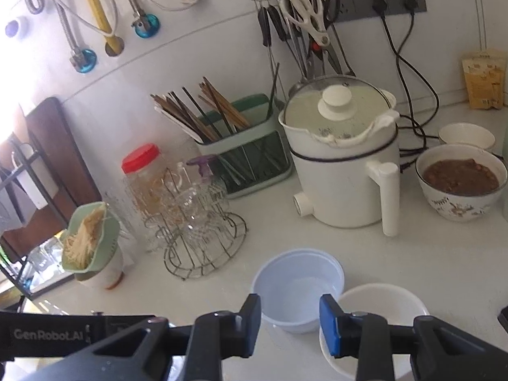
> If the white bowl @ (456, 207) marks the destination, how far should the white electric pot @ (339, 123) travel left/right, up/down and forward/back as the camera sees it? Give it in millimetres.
right by 167 millimetres, down by 119 millimetres, back by 24 millimetres
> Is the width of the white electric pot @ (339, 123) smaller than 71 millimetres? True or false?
false
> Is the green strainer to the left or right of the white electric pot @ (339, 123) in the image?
left
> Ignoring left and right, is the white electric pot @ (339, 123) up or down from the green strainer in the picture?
up
